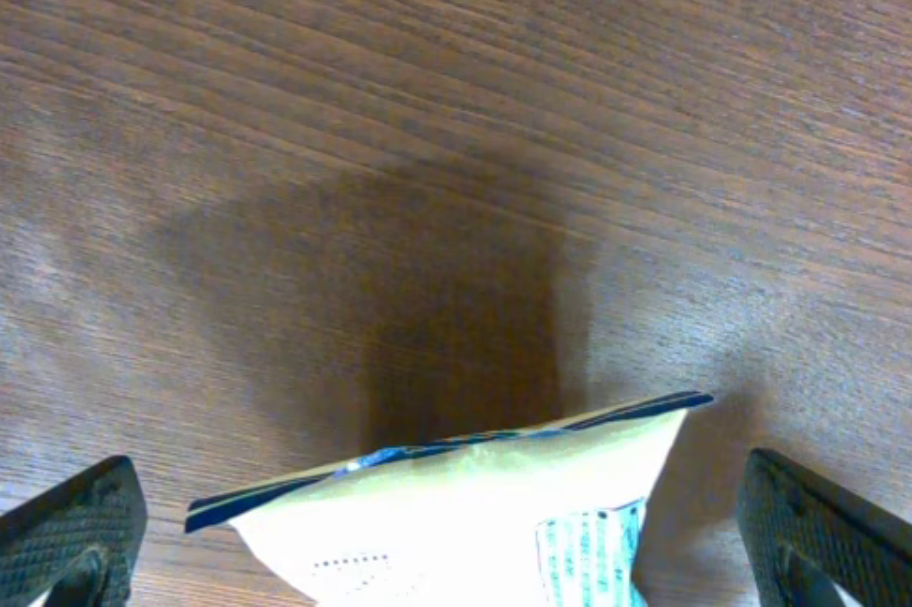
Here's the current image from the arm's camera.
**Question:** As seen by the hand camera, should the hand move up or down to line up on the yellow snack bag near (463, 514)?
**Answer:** down

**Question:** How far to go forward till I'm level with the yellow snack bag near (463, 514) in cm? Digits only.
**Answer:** 4.6

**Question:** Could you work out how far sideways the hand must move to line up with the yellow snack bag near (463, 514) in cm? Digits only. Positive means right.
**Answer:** +0.5

